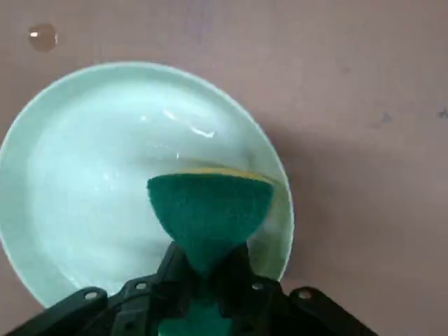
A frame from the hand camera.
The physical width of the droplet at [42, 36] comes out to 0.018 m.
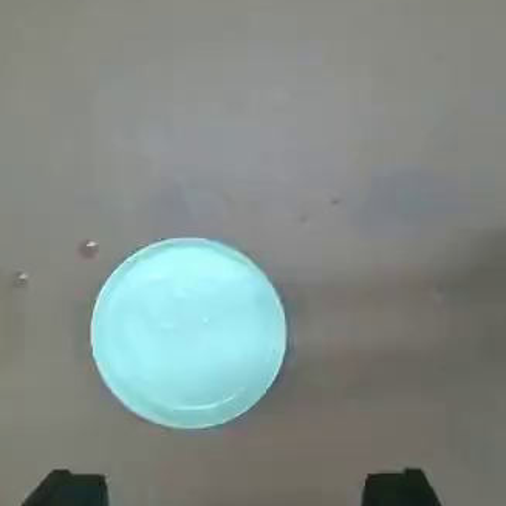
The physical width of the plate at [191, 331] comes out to 0.185 m.
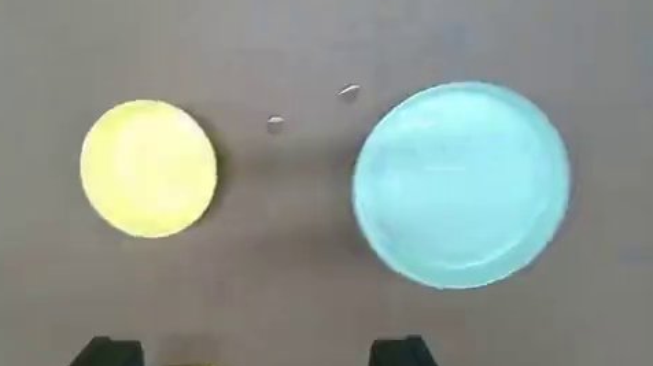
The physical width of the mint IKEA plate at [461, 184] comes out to 0.187 m.
